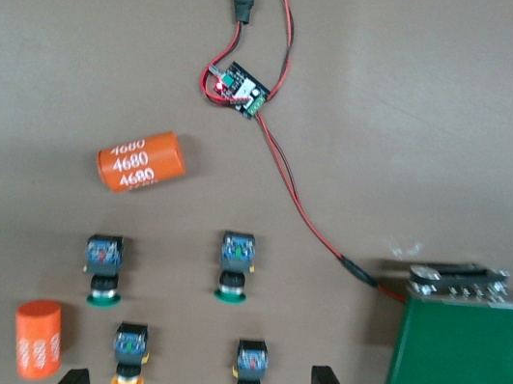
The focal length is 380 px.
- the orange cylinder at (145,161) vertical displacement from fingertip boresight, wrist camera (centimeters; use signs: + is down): -11.5
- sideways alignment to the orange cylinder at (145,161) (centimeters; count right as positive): -7.0
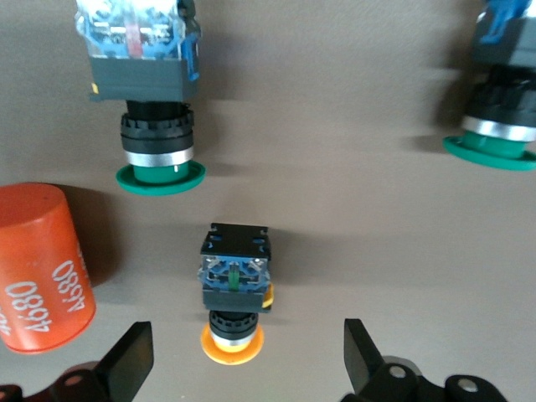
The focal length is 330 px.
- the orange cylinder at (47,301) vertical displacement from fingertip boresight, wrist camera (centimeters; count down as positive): -1.3
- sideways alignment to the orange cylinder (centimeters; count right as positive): -10.3
